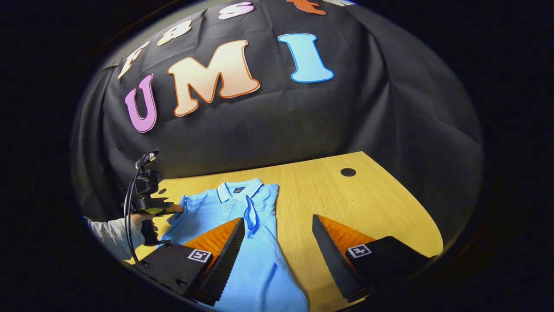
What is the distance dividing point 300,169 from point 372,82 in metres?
0.56

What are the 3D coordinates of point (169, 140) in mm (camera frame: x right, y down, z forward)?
(-478, -98, 470)

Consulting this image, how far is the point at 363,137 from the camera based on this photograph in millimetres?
543

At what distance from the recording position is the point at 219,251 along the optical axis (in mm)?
71

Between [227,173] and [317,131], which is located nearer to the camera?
[317,131]

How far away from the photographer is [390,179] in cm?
31.9

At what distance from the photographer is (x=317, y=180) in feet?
1.37

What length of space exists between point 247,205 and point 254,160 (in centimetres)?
25.0

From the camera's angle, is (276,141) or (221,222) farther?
(276,141)

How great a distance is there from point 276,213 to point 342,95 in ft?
1.72

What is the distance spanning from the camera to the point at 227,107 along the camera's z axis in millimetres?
448

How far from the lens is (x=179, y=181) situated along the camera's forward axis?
22.16 inches

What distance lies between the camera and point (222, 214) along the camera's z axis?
13.13 inches

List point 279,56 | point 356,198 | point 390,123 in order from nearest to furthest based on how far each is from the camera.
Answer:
point 356,198, point 279,56, point 390,123

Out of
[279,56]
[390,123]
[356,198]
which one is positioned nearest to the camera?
[356,198]

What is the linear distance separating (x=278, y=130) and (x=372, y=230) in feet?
1.53

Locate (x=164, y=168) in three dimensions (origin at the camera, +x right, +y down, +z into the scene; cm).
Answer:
(-59.9, 5.6, 55.0)

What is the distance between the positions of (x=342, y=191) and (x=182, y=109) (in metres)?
0.65

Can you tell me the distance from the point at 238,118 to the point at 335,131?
1.266 feet

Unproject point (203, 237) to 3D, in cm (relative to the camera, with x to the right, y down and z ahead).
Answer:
(-6.3, 7.6, 8.8)

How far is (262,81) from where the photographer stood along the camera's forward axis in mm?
416

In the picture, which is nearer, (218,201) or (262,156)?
(218,201)

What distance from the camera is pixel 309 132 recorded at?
514 millimetres
